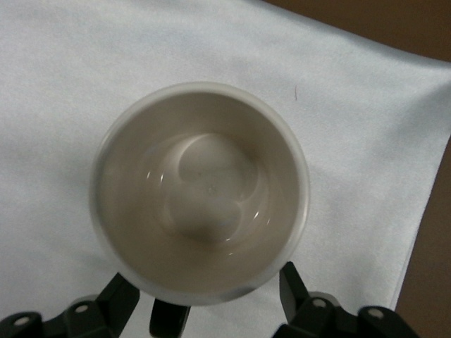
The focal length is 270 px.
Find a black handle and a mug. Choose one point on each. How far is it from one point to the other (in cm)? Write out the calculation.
Black handle: at (170, 319), depth ≈ 12.7 cm
Mug: at (201, 191), depth ≈ 20.0 cm
Difference across the image ≈ 5.5 cm
Depth difference = 20.0 − 12.7 = 7.3 cm
Total distance = √(difference across the image² + depth difference²) = √(5.5² + 7.3²) = 9.1 cm
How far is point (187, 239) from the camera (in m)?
0.195
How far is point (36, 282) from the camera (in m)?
0.192
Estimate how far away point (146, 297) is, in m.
0.193
